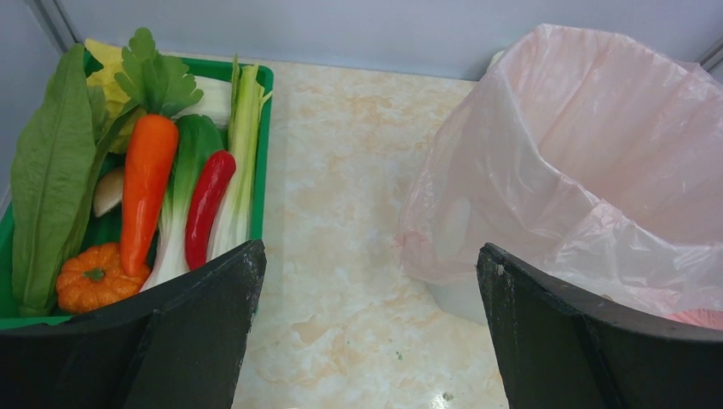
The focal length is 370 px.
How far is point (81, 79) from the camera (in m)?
0.36
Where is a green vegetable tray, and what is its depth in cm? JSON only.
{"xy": [104, 226], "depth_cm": 40.7}
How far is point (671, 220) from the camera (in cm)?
33.0
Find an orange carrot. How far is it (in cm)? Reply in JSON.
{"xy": [154, 136], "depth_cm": 38.7}
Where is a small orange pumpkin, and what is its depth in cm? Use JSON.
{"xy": [94, 283], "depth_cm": 34.4}
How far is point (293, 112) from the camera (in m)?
0.58
